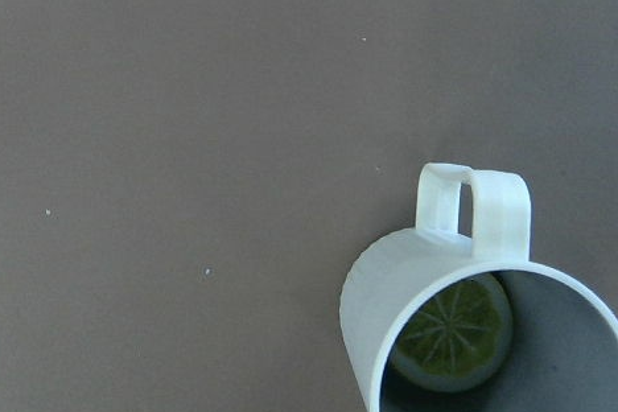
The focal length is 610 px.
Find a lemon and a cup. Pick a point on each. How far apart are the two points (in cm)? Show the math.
Lemon: at (452, 345), depth ≈ 26.8 cm
Cup: at (567, 384), depth ≈ 23.4 cm
Offset across the image ≈ 3.3 cm
Depth offset = 26.8 - 23.4 = 3.4 cm
Distance = √(offset across the image² + depth offset²) = √(3.3² + 3.4²) = 4.7 cm
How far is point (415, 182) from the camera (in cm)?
28.4
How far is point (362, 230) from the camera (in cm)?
28.4
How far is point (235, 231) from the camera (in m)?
0.283
